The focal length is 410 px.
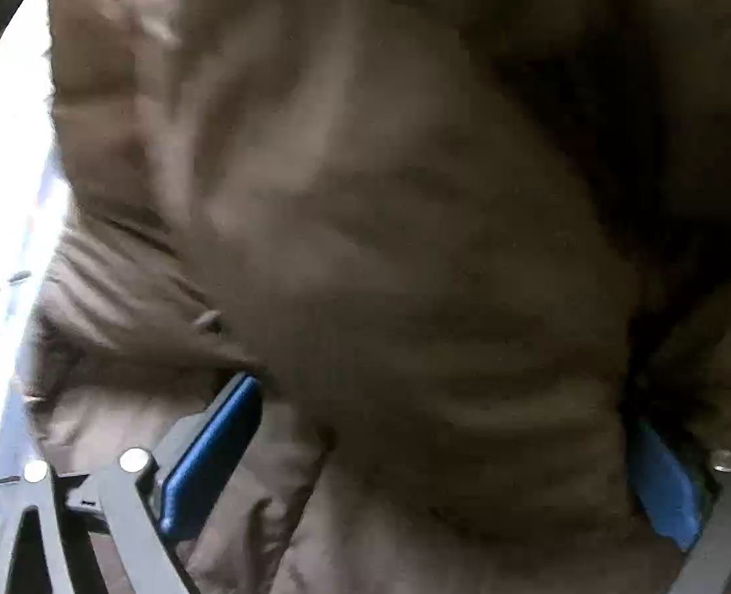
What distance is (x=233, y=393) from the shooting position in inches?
4.44

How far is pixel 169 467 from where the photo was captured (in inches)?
3.09

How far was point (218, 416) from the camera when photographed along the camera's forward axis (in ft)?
0.33

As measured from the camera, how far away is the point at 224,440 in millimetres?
100

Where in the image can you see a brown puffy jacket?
[427, 169]

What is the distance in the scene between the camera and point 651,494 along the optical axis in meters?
0.07

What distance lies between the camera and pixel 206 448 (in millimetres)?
89

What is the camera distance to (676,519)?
58 mm

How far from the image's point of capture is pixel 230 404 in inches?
4.24
